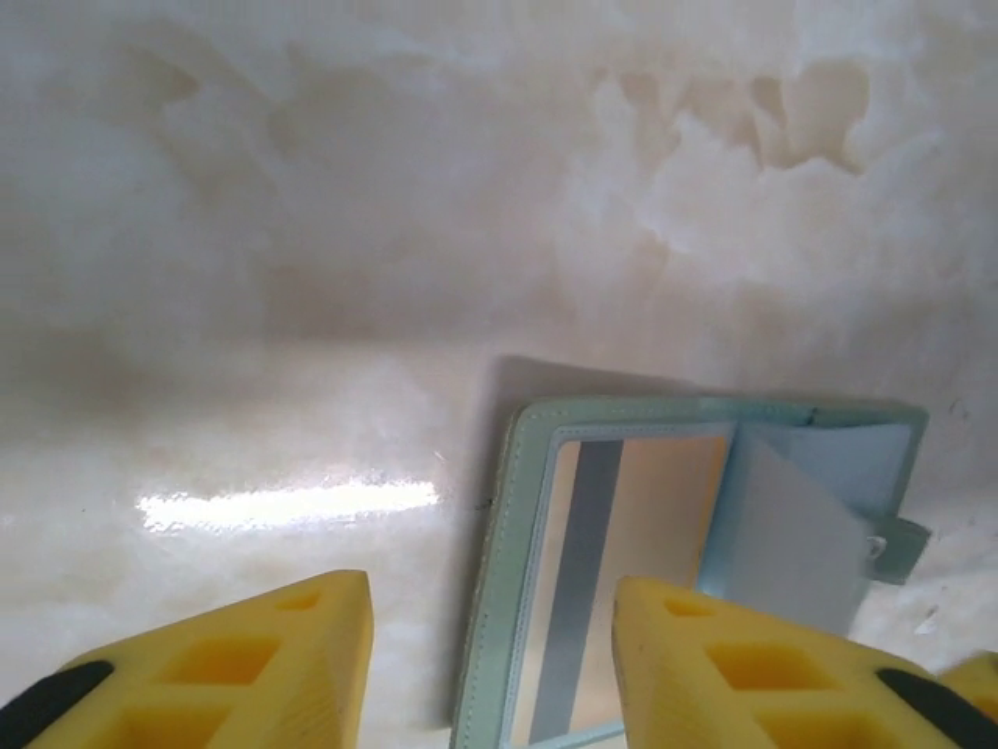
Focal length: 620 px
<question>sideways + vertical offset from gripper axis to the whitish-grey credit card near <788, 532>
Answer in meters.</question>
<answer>Right: 0.082 m; down: 0.041 m</answer>
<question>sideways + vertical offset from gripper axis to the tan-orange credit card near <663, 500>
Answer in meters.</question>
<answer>Right: 0.046 m; down: 0.030 m</answer>
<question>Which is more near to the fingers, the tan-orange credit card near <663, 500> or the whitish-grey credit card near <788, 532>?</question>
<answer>The tan-orange credit card</answer>
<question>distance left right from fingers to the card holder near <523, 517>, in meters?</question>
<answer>Right: 0.007 m</answer>
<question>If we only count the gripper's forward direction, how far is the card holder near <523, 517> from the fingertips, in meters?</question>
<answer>0.051 m</answer>
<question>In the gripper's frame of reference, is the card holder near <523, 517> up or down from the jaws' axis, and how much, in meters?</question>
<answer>Down: 0.024 m</answer>
